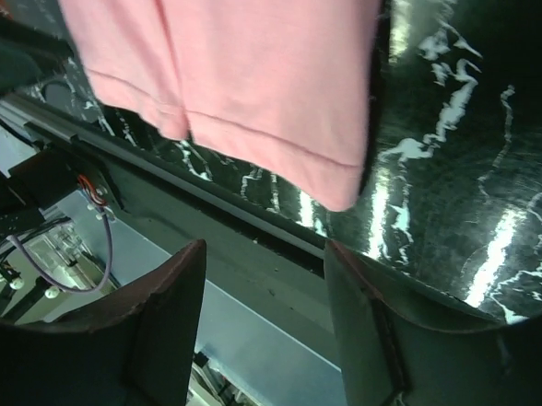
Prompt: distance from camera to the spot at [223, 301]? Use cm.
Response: 41.9 centimetres

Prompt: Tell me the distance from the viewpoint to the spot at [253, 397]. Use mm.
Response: 669 millimetres

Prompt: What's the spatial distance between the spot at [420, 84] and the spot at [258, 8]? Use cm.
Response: 7.0 centimetres

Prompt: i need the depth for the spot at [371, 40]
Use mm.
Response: 124 millimetres

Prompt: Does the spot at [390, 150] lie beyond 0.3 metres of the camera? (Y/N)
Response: N

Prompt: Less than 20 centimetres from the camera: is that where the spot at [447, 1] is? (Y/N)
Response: Y

